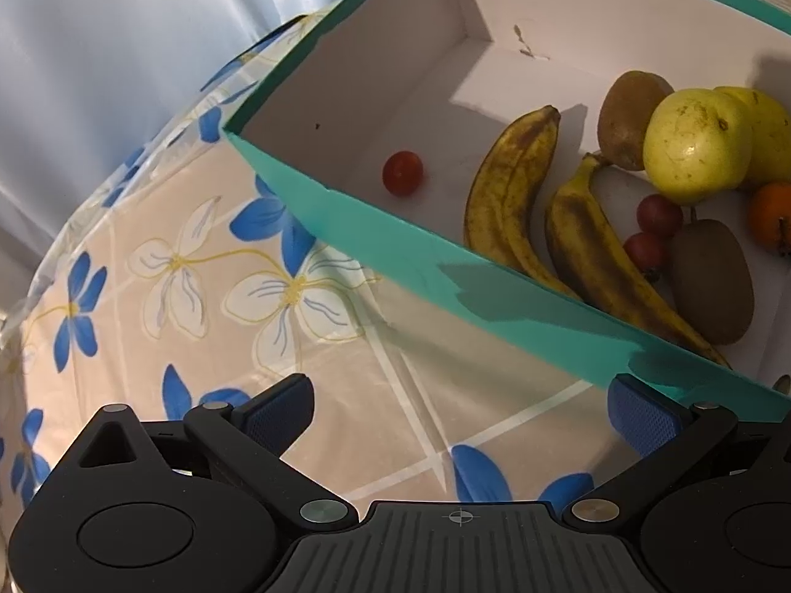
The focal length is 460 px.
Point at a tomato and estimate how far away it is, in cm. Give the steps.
Position in the image: (404, 169)
Edge pixels: (386, 189), (419, 157)
Size in the image = √((419 − 386)² + (189 − 157)²) = 46 px
Real size ≈ 2.8 cm
Distance = focal length × real size ÷ size in the image = 460 × 2.8 ÷ 46 = 28.0 cm
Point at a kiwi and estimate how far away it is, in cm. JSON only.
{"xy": [709, 274], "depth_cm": 20.8}
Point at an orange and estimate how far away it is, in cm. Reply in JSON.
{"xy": [781, 213], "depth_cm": 20.5}
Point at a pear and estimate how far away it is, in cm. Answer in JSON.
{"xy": [698, 133], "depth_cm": 18.5}
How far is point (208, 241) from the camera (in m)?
0.30
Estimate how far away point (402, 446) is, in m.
0.23
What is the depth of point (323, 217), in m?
0.22
